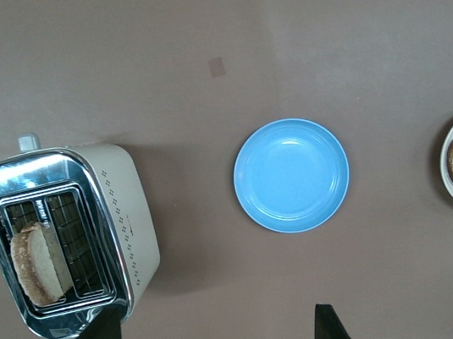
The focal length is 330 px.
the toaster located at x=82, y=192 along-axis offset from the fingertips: 23.9 centimetres
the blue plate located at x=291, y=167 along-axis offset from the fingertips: 41.9 centimetres
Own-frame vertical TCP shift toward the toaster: Up
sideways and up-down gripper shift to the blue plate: 9.9 centimetres to the right, 6.1 centimetres up
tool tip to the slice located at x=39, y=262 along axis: 21.6 centimetres
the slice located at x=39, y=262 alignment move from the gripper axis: 22.7 centimetres to the left, 4.5 centimetres down
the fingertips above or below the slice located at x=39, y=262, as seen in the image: Below
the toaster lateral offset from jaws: 18.3 centimetres to the left
